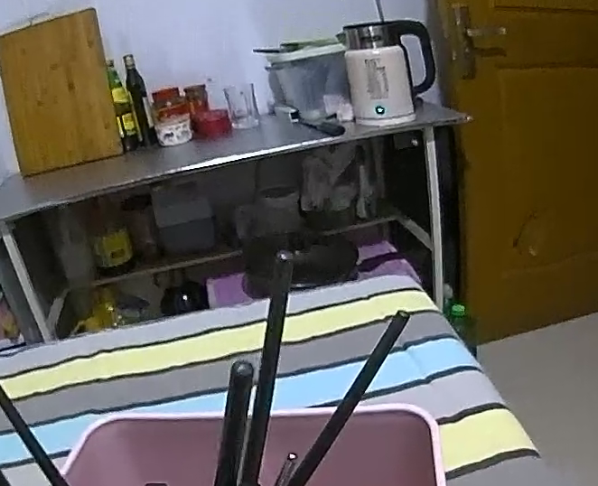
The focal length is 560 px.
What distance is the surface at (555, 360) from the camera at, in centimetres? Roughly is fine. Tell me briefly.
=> The camera sees the surface at (555, 360) at a depth of 153 centimetres.
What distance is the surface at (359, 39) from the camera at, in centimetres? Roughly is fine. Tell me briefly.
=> The camera sees the surface at (359, 39) at a depth of 120 centimetres.
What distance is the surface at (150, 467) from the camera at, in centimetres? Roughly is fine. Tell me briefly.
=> The camera sees the surface at (150, 467) at a depth of 23 centimetres.
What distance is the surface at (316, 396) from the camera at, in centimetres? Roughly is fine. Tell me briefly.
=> The camera sees the surface at (316, 396) at a depth of 44 centimetres.
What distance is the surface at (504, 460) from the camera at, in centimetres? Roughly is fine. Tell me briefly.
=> The camera sees the surface at (504, 460) at a depth of 34 centimetres.
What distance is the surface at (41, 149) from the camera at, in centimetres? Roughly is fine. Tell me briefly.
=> The camera sees the surface at (41, 149) at a depth of 146 centimetres.
